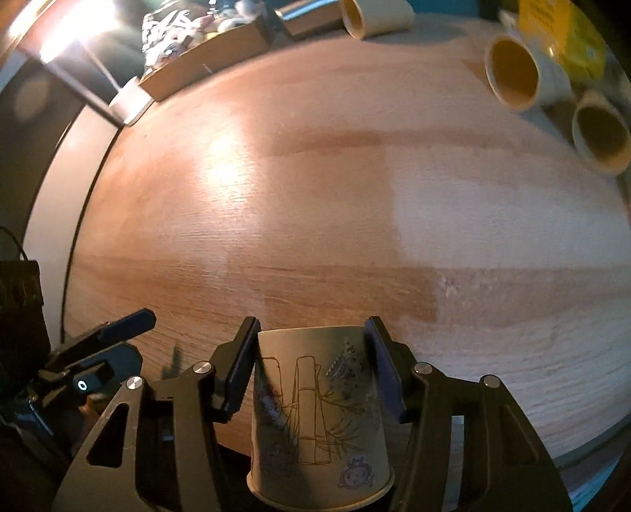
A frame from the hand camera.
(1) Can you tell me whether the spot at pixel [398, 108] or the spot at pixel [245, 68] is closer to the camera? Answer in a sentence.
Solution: When the spot at pixel [398, 108] and the spot at pixel [245, 68] are compared by distance to the camera, the closer is the spot at pixel [398, 108].
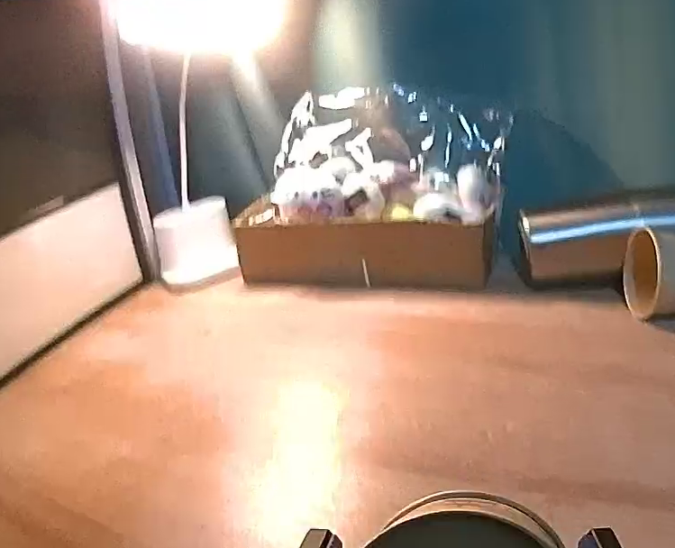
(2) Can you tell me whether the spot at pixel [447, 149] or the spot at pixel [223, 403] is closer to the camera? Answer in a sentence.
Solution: When the spot at pixel [447, 149] and the spot at pixel [223, 403] are compared by distance to the camera, the closer is the spot at pixel [223, 403].
